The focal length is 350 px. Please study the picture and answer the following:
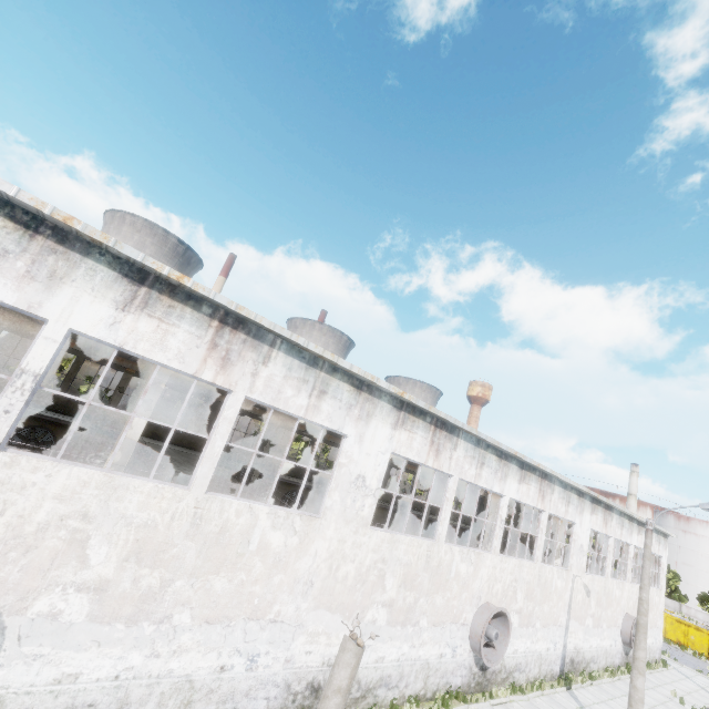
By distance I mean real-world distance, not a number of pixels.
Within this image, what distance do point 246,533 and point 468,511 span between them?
177ft

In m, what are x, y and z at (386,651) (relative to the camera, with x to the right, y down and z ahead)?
(1.08, 10.17, 12.12)

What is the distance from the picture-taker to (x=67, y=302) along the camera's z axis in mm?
7469

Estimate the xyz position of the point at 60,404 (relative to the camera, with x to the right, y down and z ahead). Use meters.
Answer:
(-17.75, 3.04, 21.39)

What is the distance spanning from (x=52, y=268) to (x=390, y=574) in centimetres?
1309

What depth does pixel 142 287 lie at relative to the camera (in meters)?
8.30

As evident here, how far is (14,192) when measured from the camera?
22.1 ft

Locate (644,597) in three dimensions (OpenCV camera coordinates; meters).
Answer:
(12.00, 10.07, 14.69)

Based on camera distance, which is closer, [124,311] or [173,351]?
[124,311]

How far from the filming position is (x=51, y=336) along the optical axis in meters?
7.30

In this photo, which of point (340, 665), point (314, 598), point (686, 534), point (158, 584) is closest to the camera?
point (340, 665)

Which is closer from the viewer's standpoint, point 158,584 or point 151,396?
point 158,584

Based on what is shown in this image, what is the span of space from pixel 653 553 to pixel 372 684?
30393 mm

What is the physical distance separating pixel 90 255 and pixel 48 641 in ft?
26.0

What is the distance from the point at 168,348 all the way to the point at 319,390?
4373mm

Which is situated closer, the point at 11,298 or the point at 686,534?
the point at 11,298

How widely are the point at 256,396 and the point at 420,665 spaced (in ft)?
39.2

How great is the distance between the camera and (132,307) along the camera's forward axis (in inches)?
321

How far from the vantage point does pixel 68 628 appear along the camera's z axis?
7.26m

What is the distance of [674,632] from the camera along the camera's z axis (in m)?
38.2

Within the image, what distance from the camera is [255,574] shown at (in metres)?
9.58

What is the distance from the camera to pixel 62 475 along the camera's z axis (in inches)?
288

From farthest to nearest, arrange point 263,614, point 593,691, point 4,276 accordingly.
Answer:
point 593,691 → point 263,614 → point 4,276
